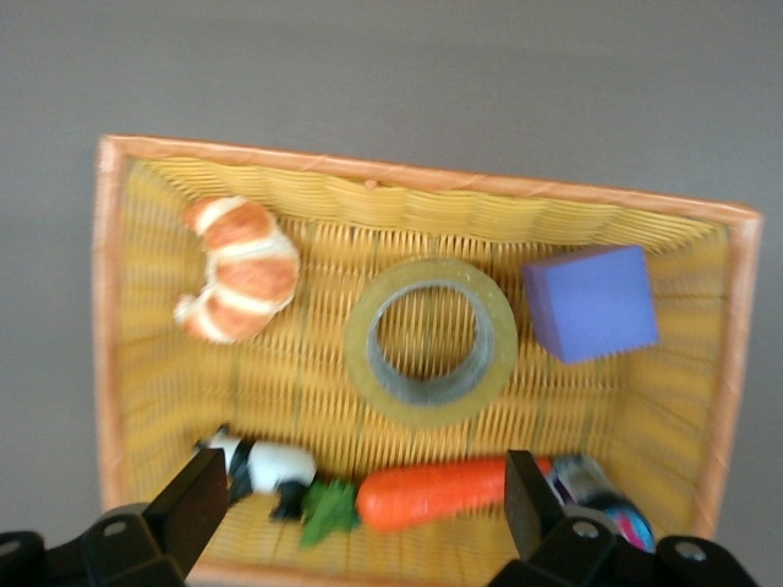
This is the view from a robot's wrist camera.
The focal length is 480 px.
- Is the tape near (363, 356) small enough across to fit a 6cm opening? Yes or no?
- No.
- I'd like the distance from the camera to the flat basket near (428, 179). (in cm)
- Depth: 28.1cm.
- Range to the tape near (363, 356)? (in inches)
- It's about 12.3in away.
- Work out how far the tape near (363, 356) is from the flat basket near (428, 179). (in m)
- Around 0.120m.
